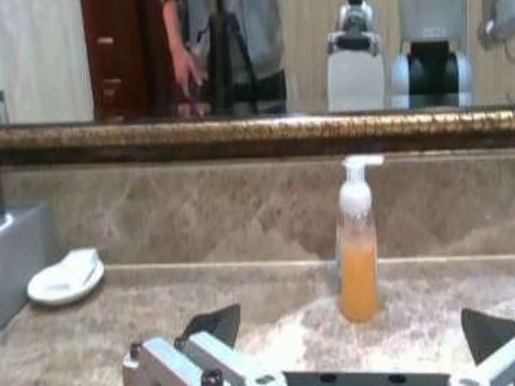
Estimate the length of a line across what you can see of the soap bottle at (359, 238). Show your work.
Real span ~ 4.9 cm
Edges: (337, 238), (376, 239)
Apparent span = sqrt((376 - 337)**2 + (239 - 238)**2) = 39 px
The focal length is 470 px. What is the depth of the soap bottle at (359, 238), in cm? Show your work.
Distance = focal length * real span / apparent span = 470 * 4.9 / 39 = 59.1 cm
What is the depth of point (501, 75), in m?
2.874
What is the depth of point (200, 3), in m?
1.652
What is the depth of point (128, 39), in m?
1.954
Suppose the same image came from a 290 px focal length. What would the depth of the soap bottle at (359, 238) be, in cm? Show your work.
Distance = focal length * real span / apparent span = 290 * 4.9 / 39 = 36.4 cm
